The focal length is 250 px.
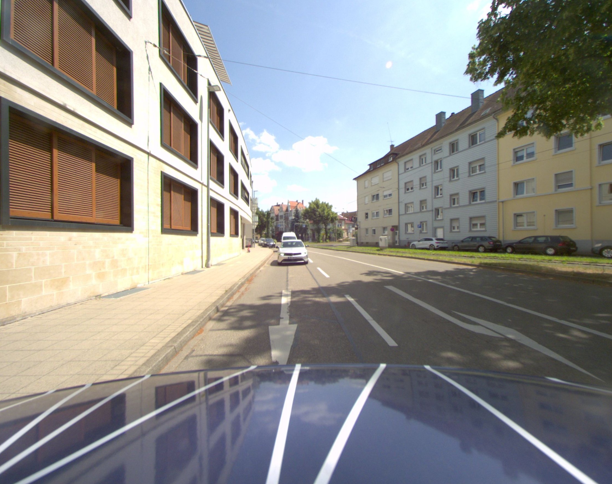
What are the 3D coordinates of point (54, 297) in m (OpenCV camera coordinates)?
(-4.93, 1.08, 4.77)

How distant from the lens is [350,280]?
916 cm

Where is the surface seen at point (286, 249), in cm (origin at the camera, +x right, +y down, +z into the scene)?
(-118, 45, 1469)

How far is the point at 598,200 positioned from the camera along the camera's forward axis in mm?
18879

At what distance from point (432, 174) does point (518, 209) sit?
11.4 metres

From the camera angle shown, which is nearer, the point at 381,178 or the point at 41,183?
the point at 41,183

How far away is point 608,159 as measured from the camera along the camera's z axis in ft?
66.8

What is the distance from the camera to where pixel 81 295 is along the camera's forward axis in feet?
17.5

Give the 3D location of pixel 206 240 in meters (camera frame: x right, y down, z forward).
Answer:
(-4.96, -0.06, 12.27)

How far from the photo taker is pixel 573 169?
65.7 feet

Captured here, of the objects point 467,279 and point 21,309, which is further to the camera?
point 467,279

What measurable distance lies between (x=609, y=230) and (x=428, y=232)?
53.2 ft

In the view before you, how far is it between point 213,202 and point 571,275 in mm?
14905

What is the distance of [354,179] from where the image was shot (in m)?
51.1

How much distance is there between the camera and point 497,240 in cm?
2198

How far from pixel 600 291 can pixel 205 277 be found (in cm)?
1175

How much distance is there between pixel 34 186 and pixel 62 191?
0.50 m

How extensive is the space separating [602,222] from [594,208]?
1.10m

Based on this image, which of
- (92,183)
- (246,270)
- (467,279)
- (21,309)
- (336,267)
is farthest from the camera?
(336,267)

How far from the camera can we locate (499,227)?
82.6ft

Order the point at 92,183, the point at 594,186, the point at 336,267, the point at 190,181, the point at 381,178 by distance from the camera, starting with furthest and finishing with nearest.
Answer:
the point at 381,178 > the point at 594,186 > the point at 336,267 > the point at 190,181 > the point at 92,183

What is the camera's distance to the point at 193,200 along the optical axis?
36.3 ft

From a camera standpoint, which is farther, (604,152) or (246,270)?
(604,152)
